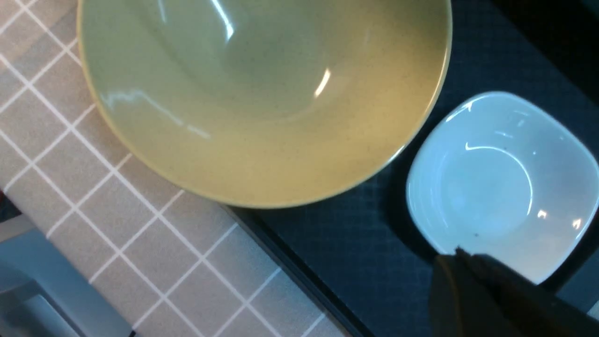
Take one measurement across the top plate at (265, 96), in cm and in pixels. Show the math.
True size ≈ 19.5 cm
Edges: (98, 103), (433, 103)
Apparent size = 433 - 98 = 335 px
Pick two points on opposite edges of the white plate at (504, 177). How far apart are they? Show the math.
True size ≈ 12.6 cm
Edges: (430, 134), (575, 246)
Apparent size = √((575 - 430)² + (246 - 134)²) = 183 px
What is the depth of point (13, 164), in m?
0.325
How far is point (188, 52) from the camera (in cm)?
31.5
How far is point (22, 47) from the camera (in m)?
0.332
